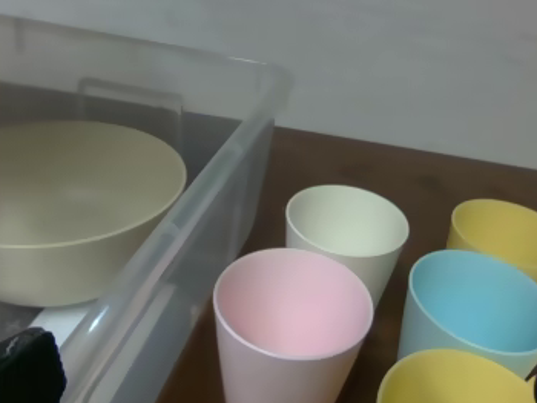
### In standard image coordinates, is the x value of the yellow cup at (499, 229) less than half the image width?
no

### Would the yellow cup at (499, 229) be in the half of this photo touching the neighbouring image if the neighbour went on the right?
yes

### Going from the top of the image toward the bottom, which do you get to later: the yellow cup at (499, 229) or the pink cup at (293, 311)?
the pink cup

### If this image were a map with north pointing up, which of the pink cup at (293, 311) or the yellow cup at (499, 229) would lie further north?
the yellow cup

